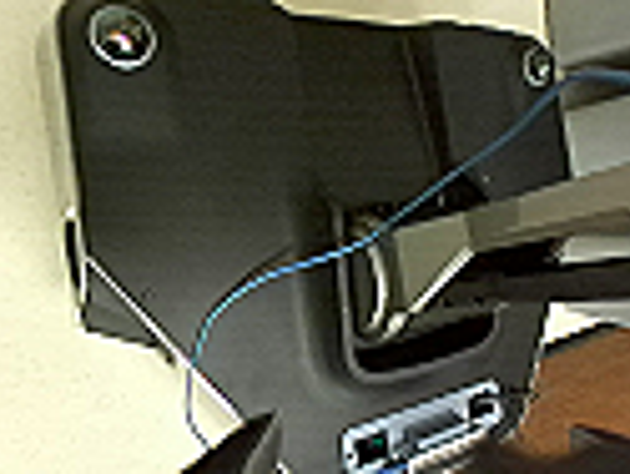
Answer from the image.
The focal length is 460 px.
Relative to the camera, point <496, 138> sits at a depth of 24 in.
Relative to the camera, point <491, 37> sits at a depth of 24 in.
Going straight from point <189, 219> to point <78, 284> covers 5 in.
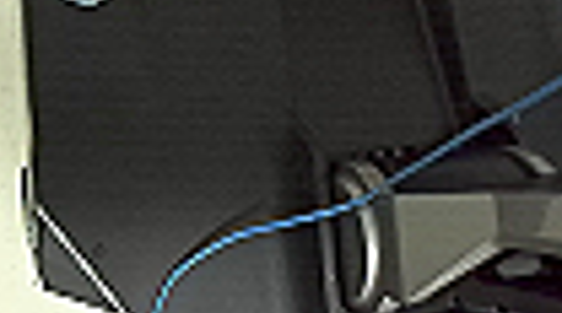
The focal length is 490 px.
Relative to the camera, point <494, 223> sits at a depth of 11 in.
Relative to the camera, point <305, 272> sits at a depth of 16 in.
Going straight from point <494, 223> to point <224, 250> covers 8 in.
